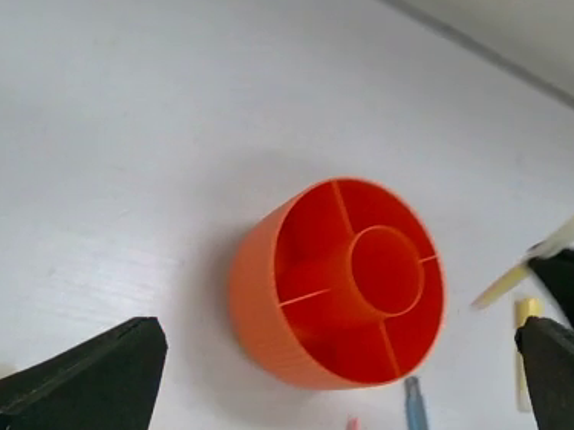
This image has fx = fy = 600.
Operator: What distance separates point [130, 236] from the camera?
Robot: roughly 442mm
Operator: What distance separates point [492, 426] from the camera?
Robot: roughly 551mm
Operator: What distance separates point [516, 46] from the camera?
Robot: roughly 728mm
Operator: What distance separates point [42, 97] from the camera?
Robot: roughly 444mm
Operator: What distance separates point [498, 239] from the camera?
Robot: roughly 634mm
Operator: What distance separates point [190, 9] from the camera?
Robot: roughly 527mm
Operator: How far away does point [441, 164] sit from the point where this was shot?
Robot: roughly 623mm
Operator: Give an estimate of the distance between point [498, 239] and point [190, 9].
Robot: roughly 381mm
